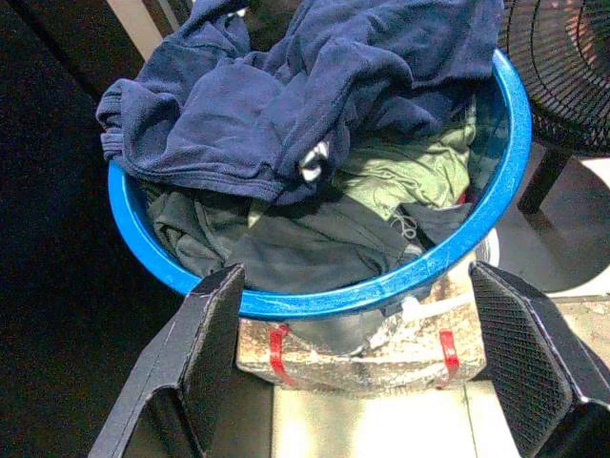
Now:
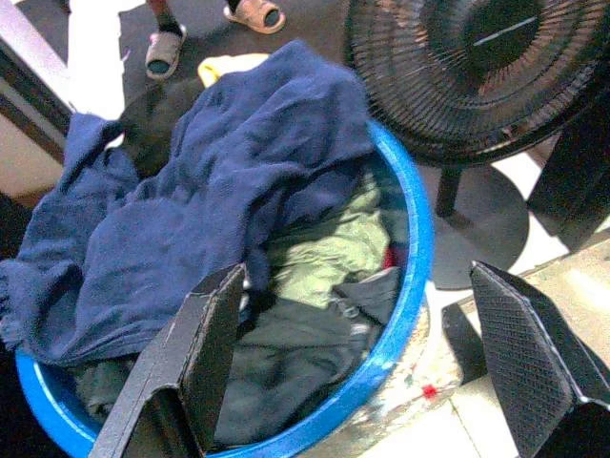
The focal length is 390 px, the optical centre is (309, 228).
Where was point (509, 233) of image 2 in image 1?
[591, 251]
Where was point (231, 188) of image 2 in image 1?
[340, 56]
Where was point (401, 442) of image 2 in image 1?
[403, 407]
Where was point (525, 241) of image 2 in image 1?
[606, 266]
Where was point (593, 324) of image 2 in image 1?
out of view
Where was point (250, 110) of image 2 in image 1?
[378, 3]
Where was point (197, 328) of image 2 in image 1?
on the gripper
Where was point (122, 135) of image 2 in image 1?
[248, 5]
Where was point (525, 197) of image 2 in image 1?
out of view
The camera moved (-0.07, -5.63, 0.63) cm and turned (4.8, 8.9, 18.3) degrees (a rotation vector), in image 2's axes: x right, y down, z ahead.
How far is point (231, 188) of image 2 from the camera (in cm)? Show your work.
Match in image 1: (340, 56)
Lens distortion: small
With the camera's turn undone = (340, 56) rotated by (-4.8, -8.9, -18.3) degrees = (231, 100)
Shift in y = 100 − 188 = -88 px
Pixels from centre = 100 − 228 = -128 px
Depth = (focal length × move down − pixels from centre × move ahead) / shift = (390 × (-5.63) − (-128) × 0.63) / (-88) = (-2195.7 − (-80.64)) / (-88) = -2115.06 / (-88) = 24.0 cm
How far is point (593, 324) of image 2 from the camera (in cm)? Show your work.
Match in image 1: out of view, so can't triangulate
Estimated depth ≈ 76.4 cm
